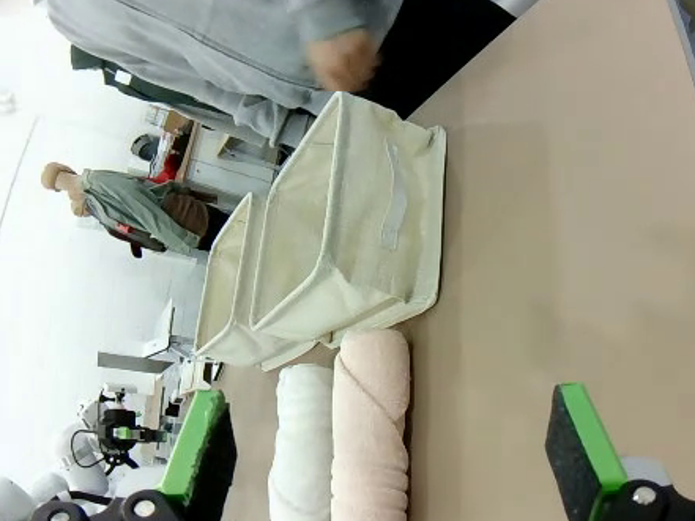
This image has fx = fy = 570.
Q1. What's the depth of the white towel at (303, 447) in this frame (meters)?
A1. The camera is 0.655m from the white towel at (303, 447).

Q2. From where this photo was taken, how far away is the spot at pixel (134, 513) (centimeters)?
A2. It's roughly 9.0cm from the lens.

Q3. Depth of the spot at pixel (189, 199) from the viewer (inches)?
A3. Its depth is about 110.8in.

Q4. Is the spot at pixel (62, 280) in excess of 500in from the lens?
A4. No.

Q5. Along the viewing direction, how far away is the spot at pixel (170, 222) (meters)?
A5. Its depth is about 2.707m.

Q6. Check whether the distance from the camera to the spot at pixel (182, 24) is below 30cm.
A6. No.

